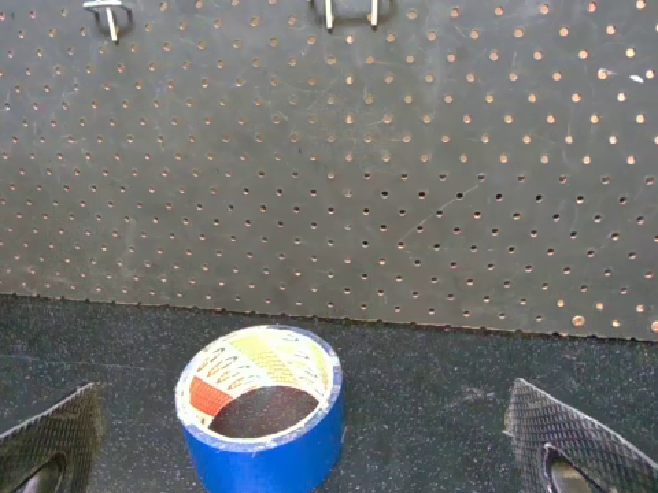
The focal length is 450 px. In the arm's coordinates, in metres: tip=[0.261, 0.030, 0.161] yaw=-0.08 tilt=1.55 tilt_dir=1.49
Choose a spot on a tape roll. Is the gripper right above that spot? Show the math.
Tape roll: at (259, 388)
Going straight down, the gripper lands: below the picture
Offset right in the picture ≈ -0.041 m
Offset up in the picture ≈ 0.147 m
Picture right, in the arm's axes = (cos(yaw), sin(yaw)) = (cos(-0.08), sin(-0.08)) = (0.997, -0.080)
Picture up, in the arm's axes = (-sin(yaw), cos(yaw)) = (0.080, 0.997)
Move = offset right × picture right + offset up × picture up = -0.041 × (0.997, -0.080) + 0.147 × (0.080, 0.997) = (-0.029, 0.150) m
Target = tip + move = (0.261, 0.030) + (-0.029, 0.150) = (0.232, 0.180) m
Distance to move = √((-0.029)² + 0.150²) = 0.153 m
Lined up (within 0.02 m)? 0.153 ≥ 0.02, so no
